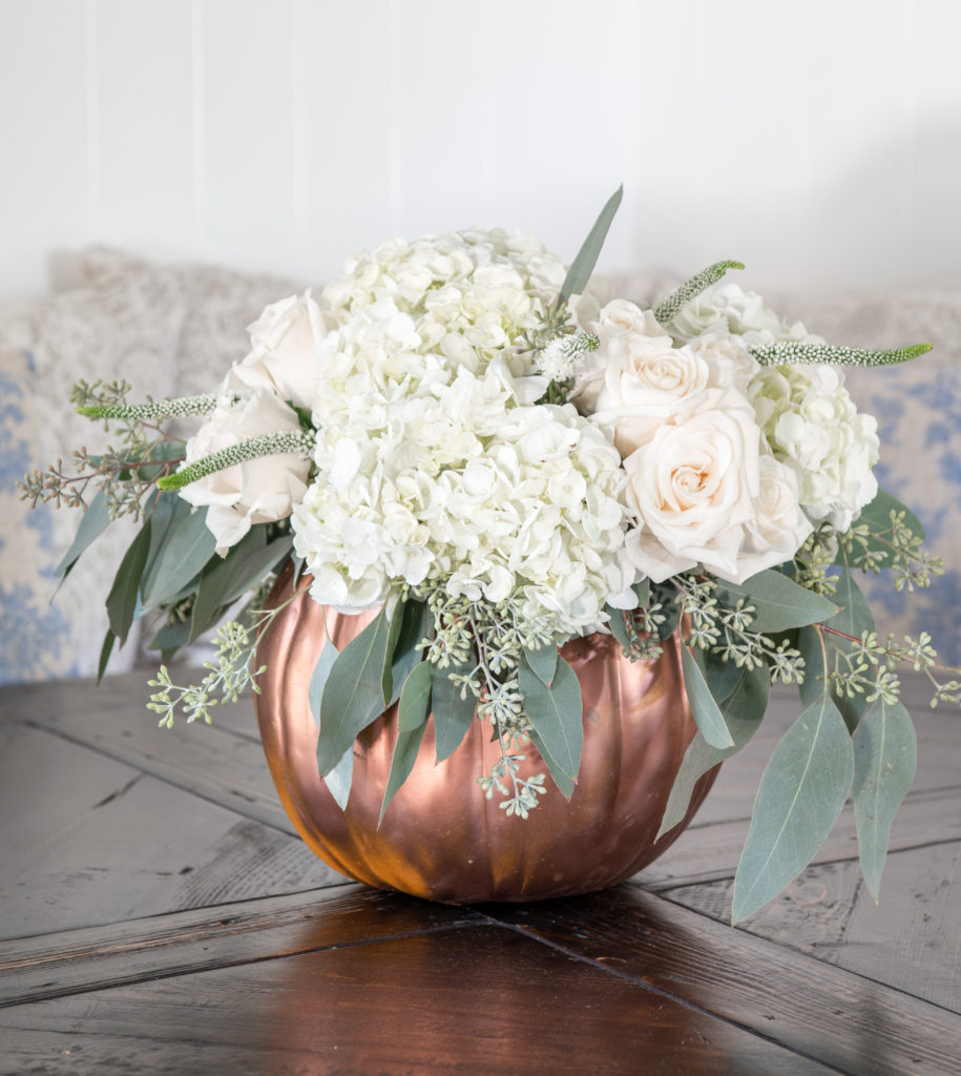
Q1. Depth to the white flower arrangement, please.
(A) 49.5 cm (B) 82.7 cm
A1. B

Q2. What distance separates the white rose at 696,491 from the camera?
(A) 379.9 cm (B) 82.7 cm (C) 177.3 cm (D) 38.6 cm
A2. B

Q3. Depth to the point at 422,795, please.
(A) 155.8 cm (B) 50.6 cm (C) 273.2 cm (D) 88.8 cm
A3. D

